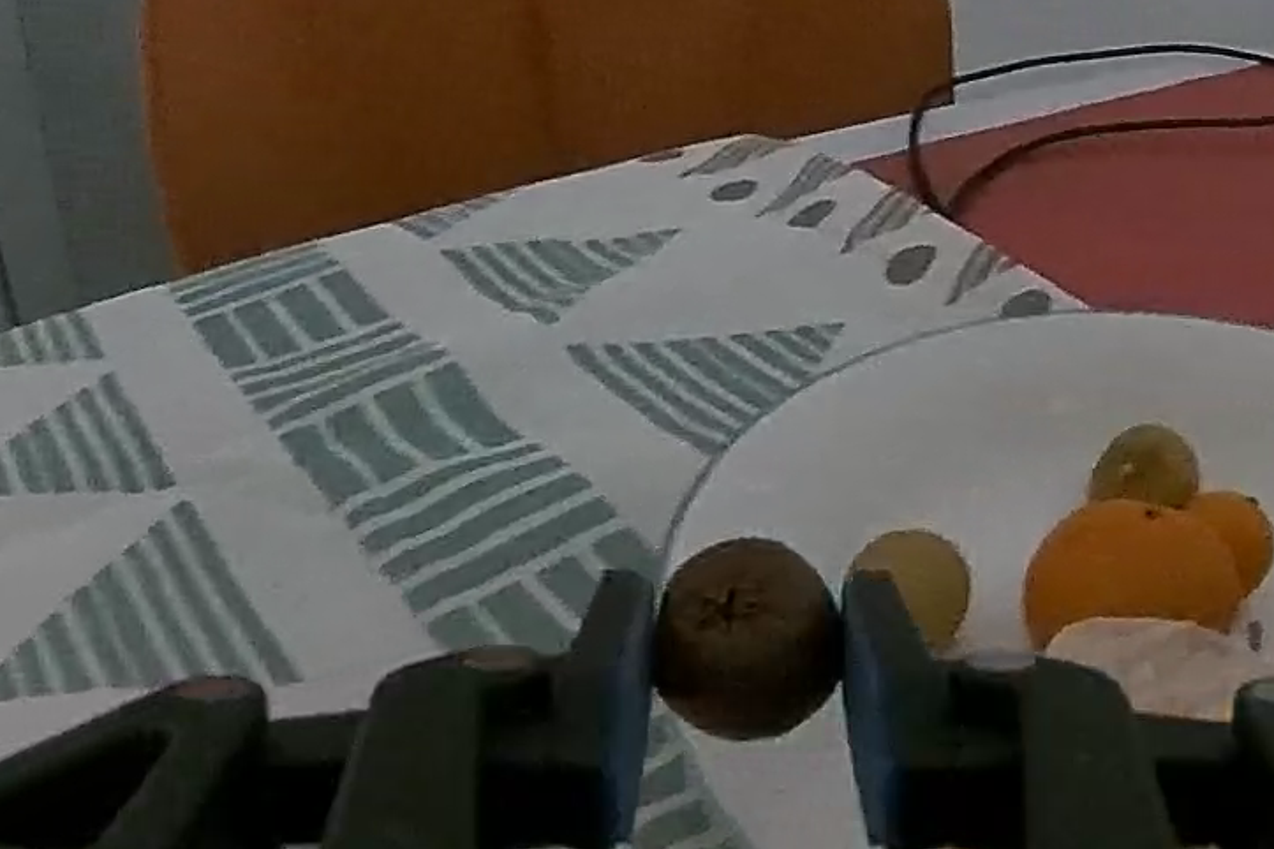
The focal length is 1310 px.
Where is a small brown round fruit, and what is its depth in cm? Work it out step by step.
Location: (744, 645)
Endpoints: (747, 539), (747, 738)
Span in pixels = 738 - 539 = 199 px
Actual span ≈ 2.2 cm
Distance from the camera = focal length · actual span / span in pixels = 1310 · 2.2 / 199 = 14.5 cm
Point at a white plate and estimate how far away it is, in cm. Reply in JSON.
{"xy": [968, 432], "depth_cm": 29.9}
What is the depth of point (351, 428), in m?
0.336
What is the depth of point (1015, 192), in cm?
49.7
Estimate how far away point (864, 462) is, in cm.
28.6
